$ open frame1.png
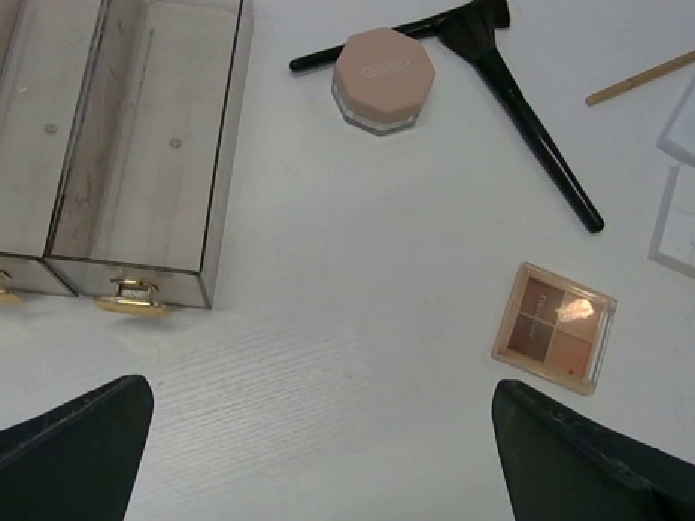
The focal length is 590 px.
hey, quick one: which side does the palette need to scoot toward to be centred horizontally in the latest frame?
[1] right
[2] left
[2]
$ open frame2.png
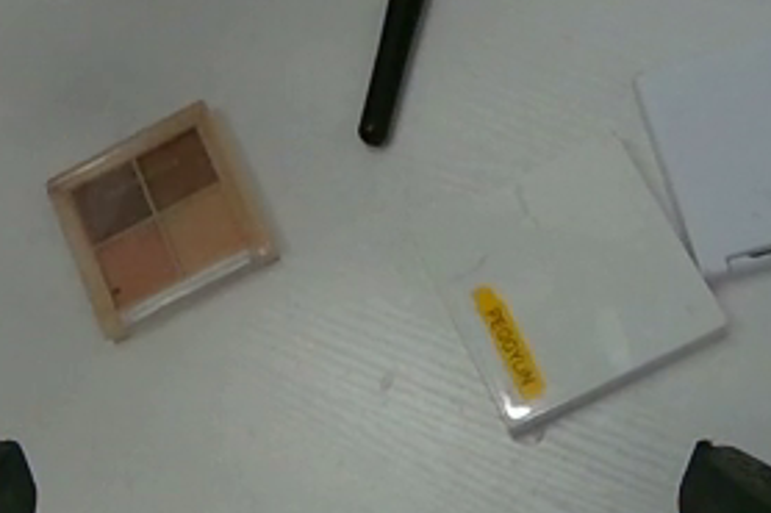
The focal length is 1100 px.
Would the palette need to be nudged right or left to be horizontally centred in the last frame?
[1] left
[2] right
[2]
